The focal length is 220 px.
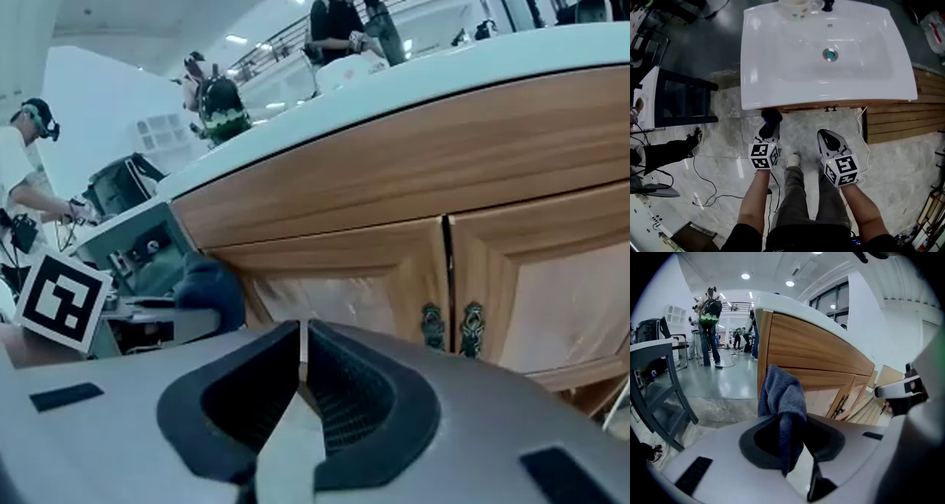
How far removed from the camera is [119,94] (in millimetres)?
2349

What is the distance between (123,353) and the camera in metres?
0.157

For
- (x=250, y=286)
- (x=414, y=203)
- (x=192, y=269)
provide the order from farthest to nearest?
1. (x=250, y=286)
2. (x=192, y=269)
3. (x=414, y=203)

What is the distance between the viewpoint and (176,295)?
0.739 ft

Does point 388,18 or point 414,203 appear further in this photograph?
point 388,18

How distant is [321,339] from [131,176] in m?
2.687

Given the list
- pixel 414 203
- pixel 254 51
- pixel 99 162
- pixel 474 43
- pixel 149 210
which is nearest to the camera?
pixel 474 43

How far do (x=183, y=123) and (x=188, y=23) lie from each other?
2.809m

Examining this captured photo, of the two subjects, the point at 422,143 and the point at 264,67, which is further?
the point at 264,67

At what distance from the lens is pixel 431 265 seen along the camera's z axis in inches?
6.35

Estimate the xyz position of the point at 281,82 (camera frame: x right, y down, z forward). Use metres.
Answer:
(-0.801, -4.125, 4.477)

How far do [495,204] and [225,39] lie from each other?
6.681m

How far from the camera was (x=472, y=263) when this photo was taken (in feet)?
0.483

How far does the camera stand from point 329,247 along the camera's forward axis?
189 mm

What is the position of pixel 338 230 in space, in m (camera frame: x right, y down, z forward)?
(0.018, -0.016, 0.177)

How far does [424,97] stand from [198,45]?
6628 mm

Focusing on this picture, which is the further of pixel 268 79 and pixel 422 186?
pixel 268 79

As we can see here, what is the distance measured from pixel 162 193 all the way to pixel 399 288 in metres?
0.284

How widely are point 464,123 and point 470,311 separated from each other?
0.481 feet

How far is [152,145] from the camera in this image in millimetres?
2887

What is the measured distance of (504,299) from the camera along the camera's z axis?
155 millimetres

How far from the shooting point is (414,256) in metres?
0.163

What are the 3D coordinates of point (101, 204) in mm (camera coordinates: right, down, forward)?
(-2222, -402, 1740)
